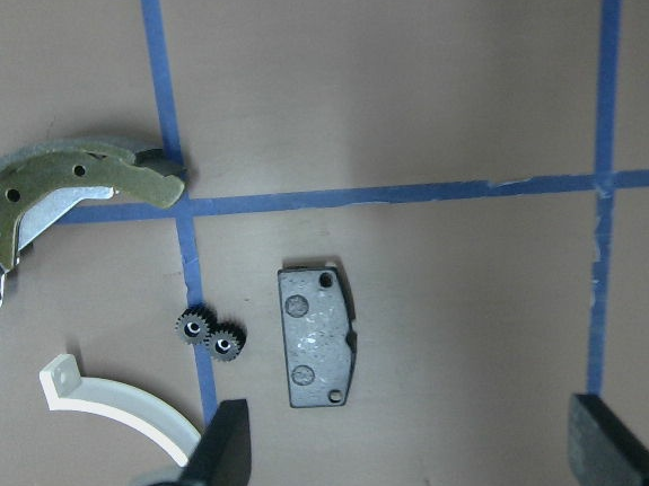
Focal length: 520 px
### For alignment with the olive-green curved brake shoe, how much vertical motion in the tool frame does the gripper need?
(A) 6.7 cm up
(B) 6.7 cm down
(A)

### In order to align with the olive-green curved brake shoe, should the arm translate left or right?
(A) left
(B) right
(A)

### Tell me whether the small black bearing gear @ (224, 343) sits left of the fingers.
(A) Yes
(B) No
(A)

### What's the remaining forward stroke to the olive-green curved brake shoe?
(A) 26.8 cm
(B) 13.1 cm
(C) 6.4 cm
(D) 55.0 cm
(B)

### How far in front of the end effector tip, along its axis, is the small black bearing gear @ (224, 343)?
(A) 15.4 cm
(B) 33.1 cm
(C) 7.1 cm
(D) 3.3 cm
(A)

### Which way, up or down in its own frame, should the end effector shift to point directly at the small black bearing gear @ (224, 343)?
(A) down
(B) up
(A)

